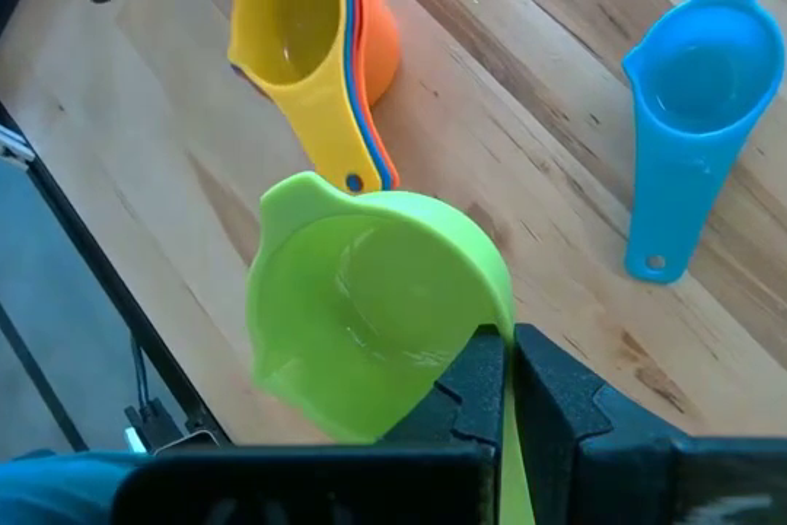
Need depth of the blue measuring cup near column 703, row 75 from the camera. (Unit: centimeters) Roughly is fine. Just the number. 22
